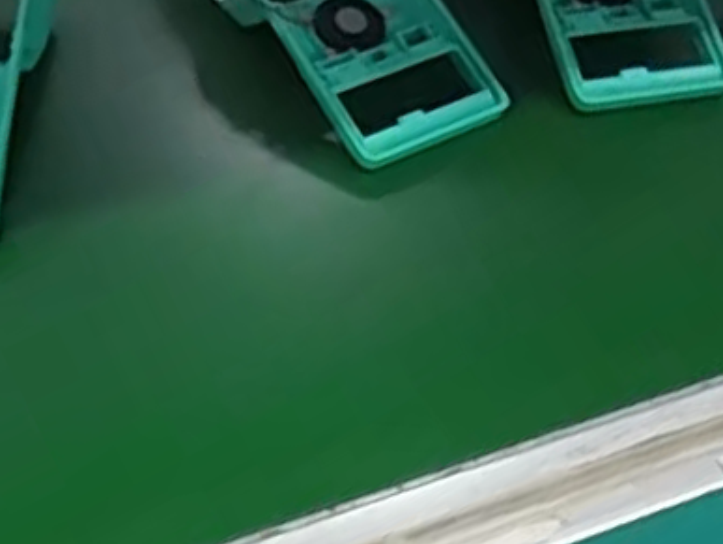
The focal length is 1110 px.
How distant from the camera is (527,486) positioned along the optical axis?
38.4 cm

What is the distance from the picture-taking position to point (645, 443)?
39.8 cm

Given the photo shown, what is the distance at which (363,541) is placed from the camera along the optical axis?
14.19 inches

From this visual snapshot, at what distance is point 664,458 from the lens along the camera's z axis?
396 mm

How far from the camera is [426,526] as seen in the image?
367 mm

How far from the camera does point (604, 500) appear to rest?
38.4cm

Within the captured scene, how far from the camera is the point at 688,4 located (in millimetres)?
559

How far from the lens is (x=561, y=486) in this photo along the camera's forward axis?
1.263ft

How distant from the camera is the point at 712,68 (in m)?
0.539
